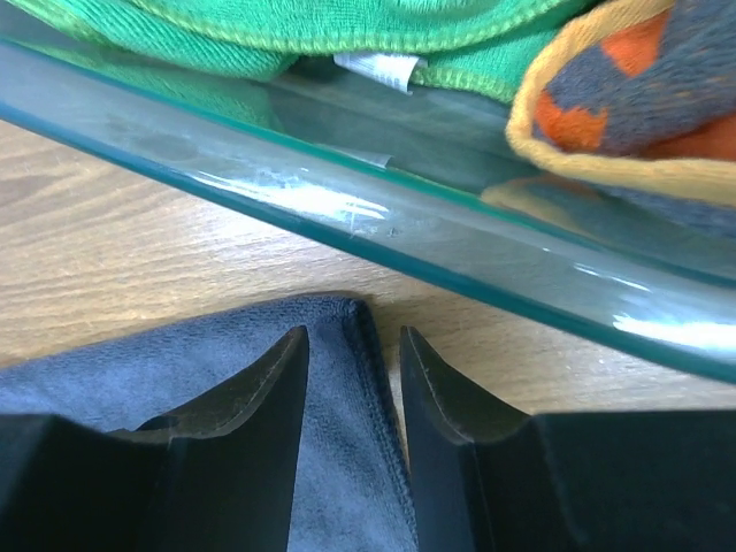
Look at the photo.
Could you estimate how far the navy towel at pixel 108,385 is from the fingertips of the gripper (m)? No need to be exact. 0.13 m
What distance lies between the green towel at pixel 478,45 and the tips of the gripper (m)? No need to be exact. 0.10 m
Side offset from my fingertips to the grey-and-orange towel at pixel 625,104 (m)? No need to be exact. right by 0.06 m
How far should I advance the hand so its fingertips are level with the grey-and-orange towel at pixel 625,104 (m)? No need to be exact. 0.01 m
